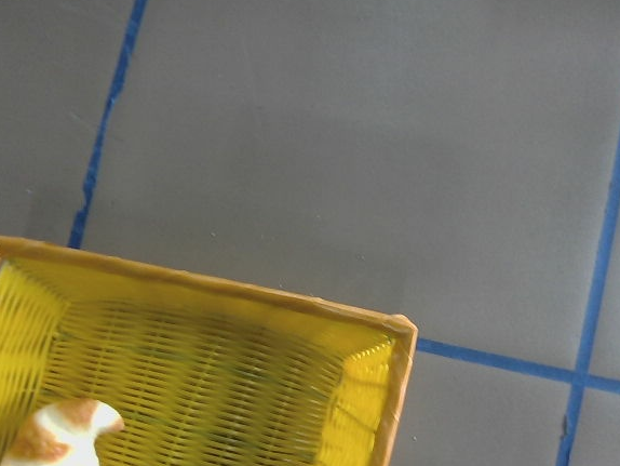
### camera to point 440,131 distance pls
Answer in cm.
I'd estimate 40 cm.

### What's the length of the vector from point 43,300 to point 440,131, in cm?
The distance is about 32 cm.

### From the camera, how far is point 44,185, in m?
It's roughly 0.40 m from the lens.

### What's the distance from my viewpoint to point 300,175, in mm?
Its depth is about 396 mm.

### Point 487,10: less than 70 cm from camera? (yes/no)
Yes.

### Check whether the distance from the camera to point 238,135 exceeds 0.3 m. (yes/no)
Yes.

